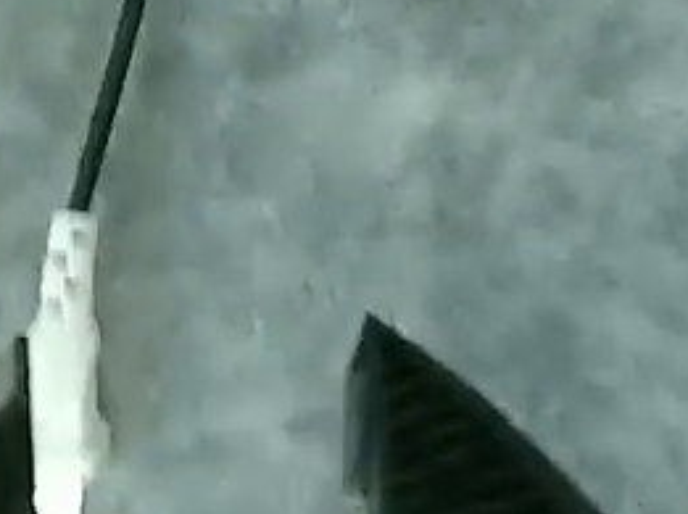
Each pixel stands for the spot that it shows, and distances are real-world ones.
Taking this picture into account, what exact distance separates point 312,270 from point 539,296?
32 millimetres

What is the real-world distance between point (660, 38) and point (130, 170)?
7.7 centimetres

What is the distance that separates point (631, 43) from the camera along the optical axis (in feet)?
0.529

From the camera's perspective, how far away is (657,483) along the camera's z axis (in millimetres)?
174

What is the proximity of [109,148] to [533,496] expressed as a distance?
0.336 feet

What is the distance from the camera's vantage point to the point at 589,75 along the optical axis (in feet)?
0.535

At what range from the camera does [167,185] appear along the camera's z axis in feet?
0.583

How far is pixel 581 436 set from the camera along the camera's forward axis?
174 mm

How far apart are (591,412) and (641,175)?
0.110 feet

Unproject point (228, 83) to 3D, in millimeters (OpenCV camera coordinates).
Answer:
(-17, -25, 172)

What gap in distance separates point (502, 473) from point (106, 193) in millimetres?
99

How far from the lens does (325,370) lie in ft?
0.588

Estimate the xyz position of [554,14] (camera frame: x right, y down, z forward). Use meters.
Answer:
(0.028, -0.032, 0.162)

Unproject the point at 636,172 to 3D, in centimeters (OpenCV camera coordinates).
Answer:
(3.8, -1.1, 16.5)

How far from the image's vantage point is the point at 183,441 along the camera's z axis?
186mm

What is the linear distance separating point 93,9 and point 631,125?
0.078 meters

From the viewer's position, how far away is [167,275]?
0.594 ft

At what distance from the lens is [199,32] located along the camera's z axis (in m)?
0.171
